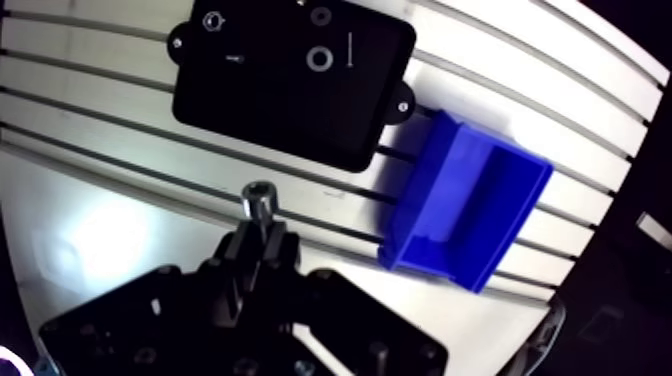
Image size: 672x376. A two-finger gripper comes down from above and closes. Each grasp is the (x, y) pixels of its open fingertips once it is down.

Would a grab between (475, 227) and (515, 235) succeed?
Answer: Yes

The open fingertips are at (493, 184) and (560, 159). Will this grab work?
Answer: Yes

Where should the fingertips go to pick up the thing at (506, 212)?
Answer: [[499, 151], [521, 131]]

